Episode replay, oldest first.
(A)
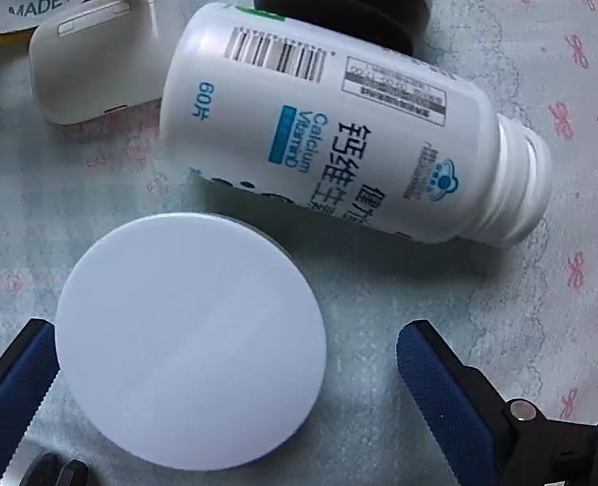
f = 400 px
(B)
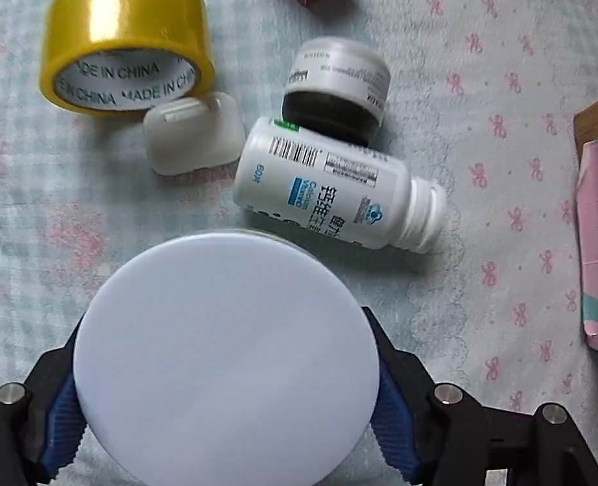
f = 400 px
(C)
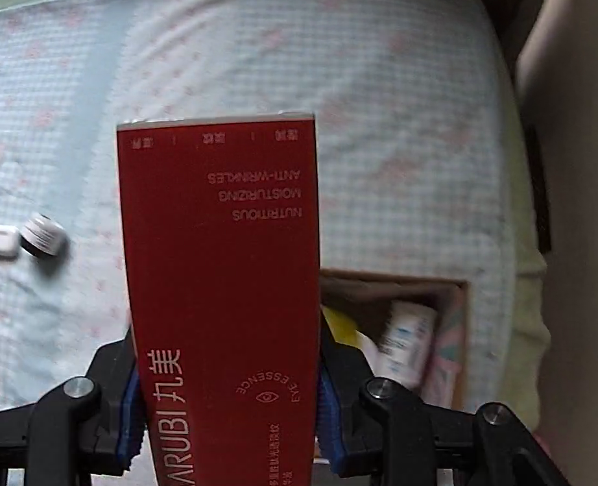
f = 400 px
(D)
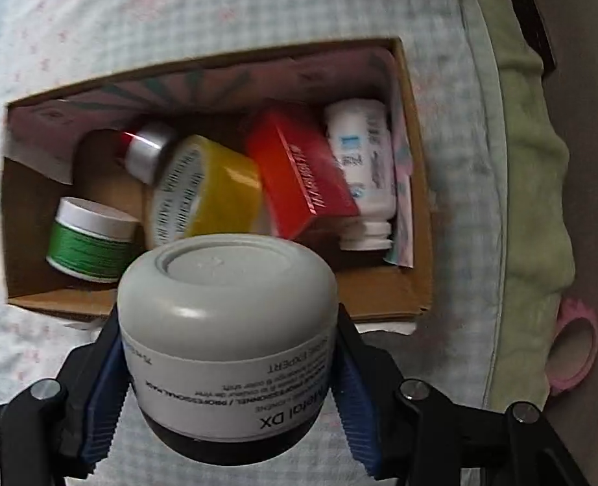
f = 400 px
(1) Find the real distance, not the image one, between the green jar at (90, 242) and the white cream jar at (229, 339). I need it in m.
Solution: 0.257 metres
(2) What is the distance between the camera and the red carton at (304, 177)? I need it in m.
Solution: 0.253 metres
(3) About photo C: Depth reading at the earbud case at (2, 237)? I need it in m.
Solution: 0.450 metres
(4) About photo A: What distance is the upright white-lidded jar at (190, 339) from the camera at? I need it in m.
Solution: 0.086 metres
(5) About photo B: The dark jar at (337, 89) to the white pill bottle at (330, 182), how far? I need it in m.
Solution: 0.053 metres
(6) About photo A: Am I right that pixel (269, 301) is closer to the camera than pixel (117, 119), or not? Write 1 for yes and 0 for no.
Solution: 1
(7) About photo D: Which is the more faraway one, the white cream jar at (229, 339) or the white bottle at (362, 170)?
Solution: the white bottle
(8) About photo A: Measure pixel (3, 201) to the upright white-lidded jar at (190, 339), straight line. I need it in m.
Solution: 0.102 metres
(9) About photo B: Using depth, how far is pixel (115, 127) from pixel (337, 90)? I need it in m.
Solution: 0.157 metres
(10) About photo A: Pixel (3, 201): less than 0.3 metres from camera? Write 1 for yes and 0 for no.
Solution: 1
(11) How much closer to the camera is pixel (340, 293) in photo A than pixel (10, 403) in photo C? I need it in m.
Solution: 0.283 metres
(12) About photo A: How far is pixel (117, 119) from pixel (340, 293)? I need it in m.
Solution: 0.095 metres
